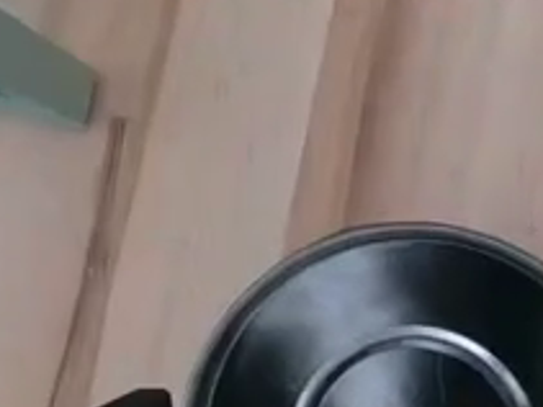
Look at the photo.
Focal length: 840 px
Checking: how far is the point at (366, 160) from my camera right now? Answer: About 221mm.
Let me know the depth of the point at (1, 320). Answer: About 238mm.
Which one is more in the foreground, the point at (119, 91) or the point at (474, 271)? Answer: The point at (474, 271).
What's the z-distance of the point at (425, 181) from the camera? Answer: About 217mm.
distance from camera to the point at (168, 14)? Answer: About 237mm.
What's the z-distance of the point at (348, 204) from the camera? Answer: About 221mm.
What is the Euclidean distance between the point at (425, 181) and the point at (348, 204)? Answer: About 21mm.
